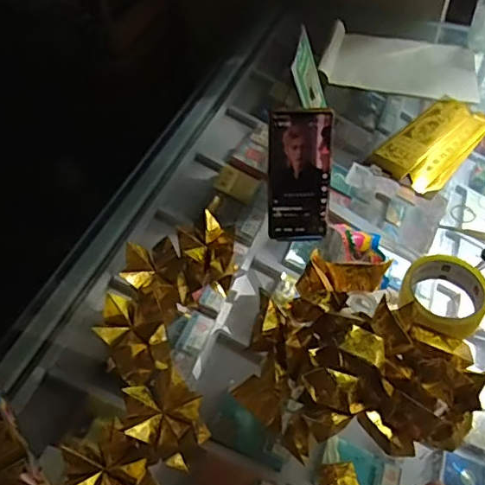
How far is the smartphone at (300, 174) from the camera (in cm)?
64.7
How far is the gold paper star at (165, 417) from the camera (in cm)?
48.3
